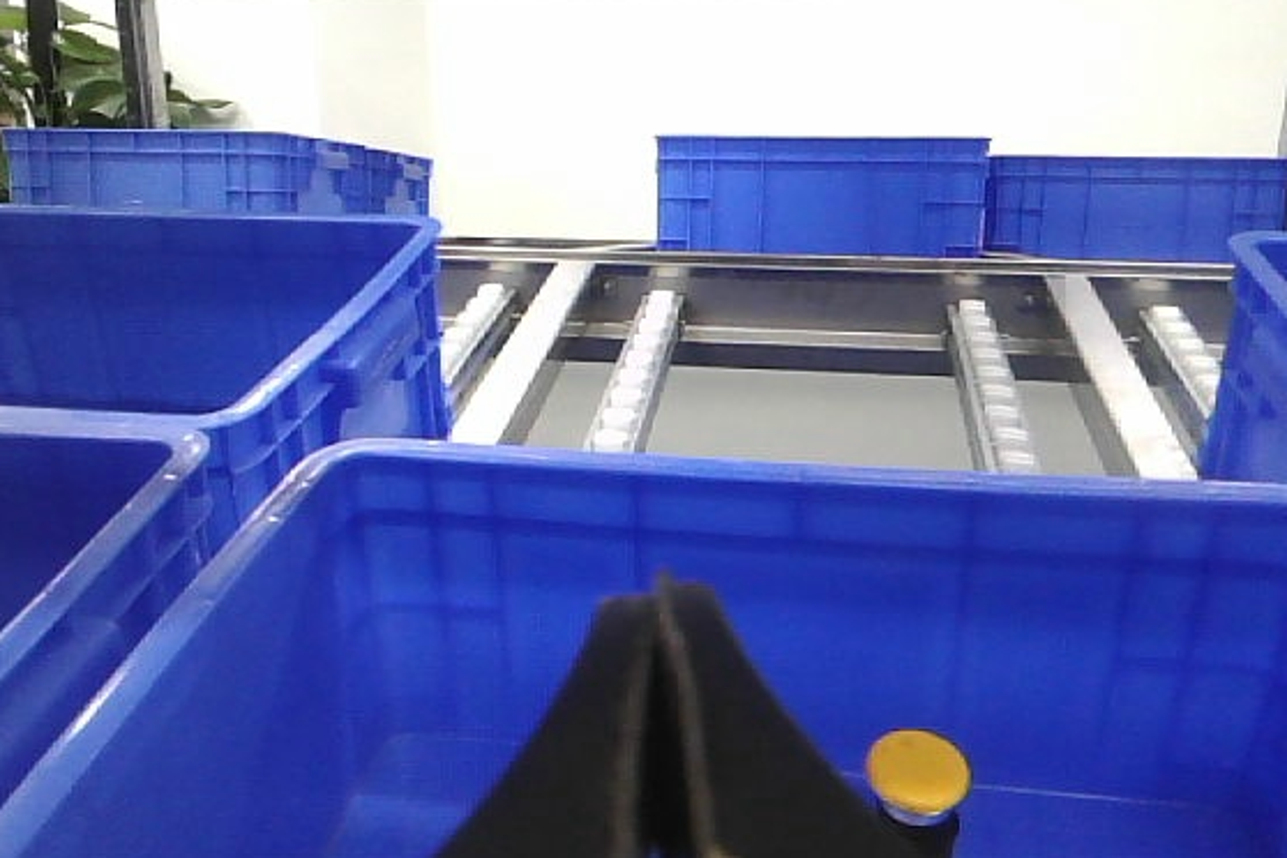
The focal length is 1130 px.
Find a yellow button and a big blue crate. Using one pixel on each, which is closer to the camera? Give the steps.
Yellow button: at (914, 766), depth ~ 43.6 cm
Big blue crate: at (729, 194), depth ~ 151.9 cm
Comparison: 43.6 < 151.9
Closer: yellow button
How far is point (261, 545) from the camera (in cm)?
44.4
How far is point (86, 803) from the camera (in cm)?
33.7
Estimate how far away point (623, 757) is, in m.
0.08
